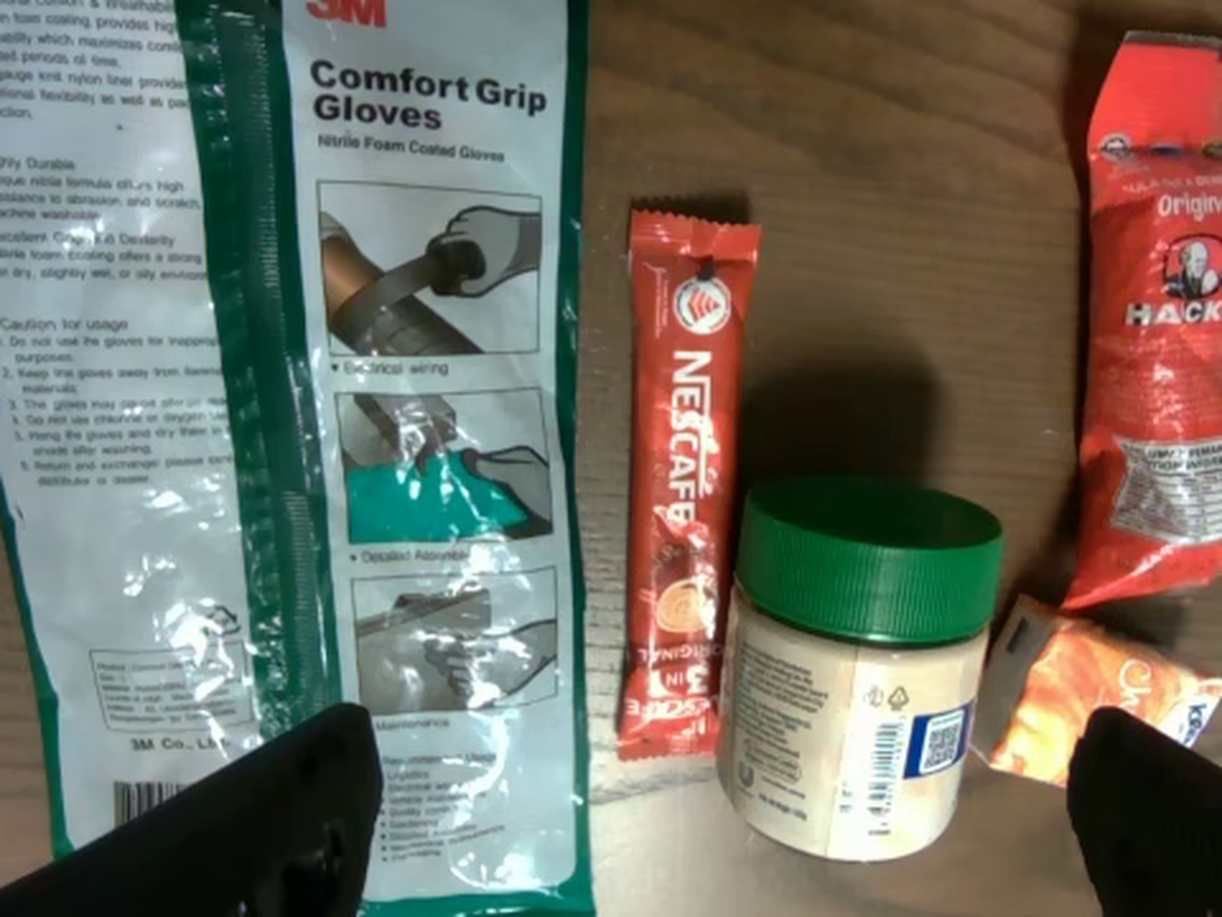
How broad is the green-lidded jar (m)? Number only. 0.06
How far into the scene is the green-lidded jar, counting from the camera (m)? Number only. 0.18
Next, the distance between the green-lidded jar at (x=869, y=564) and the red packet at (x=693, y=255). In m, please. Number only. 0.09
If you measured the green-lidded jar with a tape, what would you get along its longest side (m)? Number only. 0.10
